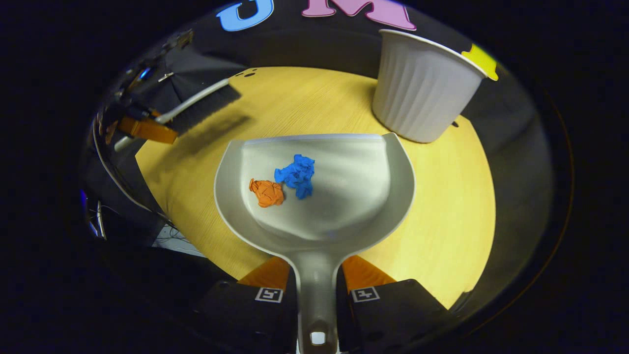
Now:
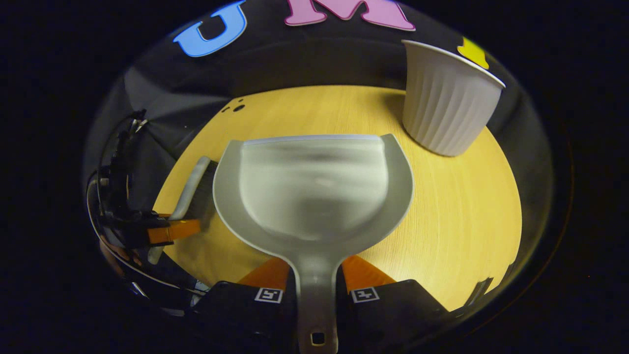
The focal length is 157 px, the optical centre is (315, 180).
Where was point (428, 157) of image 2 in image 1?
hidden
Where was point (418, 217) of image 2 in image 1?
hidden
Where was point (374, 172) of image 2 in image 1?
moved
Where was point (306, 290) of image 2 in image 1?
on the gripper
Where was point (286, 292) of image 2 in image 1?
on the gripper
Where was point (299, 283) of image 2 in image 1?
on the gripper
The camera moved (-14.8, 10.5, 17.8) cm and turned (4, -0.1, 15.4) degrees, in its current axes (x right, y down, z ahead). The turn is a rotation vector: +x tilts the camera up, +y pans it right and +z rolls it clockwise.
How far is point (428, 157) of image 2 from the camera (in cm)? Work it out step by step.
Match in image 1: hidden, so can't triangulate
Depth by eye: about 24.7 cm
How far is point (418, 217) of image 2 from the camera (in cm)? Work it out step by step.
Match in image 1: hidden, so can't triangulate
Depth by eye: about 19.5 cm
